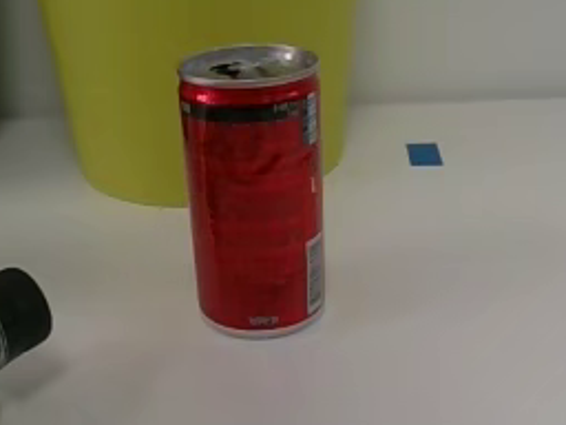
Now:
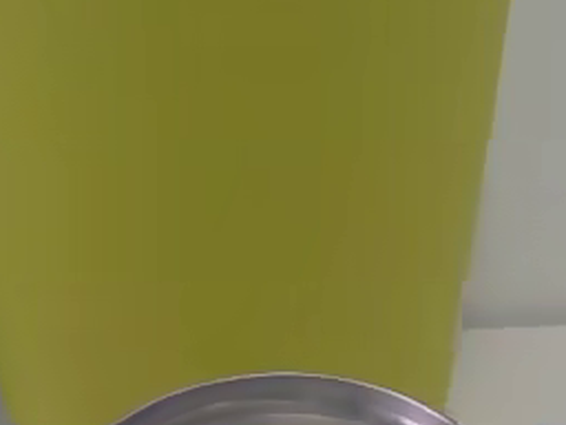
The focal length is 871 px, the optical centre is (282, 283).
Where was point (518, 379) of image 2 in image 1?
[403, 124]
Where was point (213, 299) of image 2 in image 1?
out of view
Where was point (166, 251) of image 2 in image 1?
out of view
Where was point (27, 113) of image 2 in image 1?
out of view
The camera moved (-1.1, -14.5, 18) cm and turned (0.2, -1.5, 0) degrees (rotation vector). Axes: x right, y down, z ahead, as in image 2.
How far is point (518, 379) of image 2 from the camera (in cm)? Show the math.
Match in image 1: (403, 124)
Lens distortion: small
Without the rotation = (403, 124) rotated by (-0.2, 1.5, 0) degrees = (426, 127)
Disparity in y = 127 − 379 = -252 px
Pixels from centre = 127 − 283 = -156 px
Depth = (focal length × move down − pixels from centre × move ahead) ÷ disparity = (871 × (-14.5) − (-156) × 18) ÷ (-252) = (-12629.5 − (-2808)) ÷ (-252) = -9821.5 ÷ (-252) = 39.0 cm
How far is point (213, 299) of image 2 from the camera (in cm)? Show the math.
Match in image 1: out of view, so can't triangulate
Depth by eye ≈ 22.4 cm
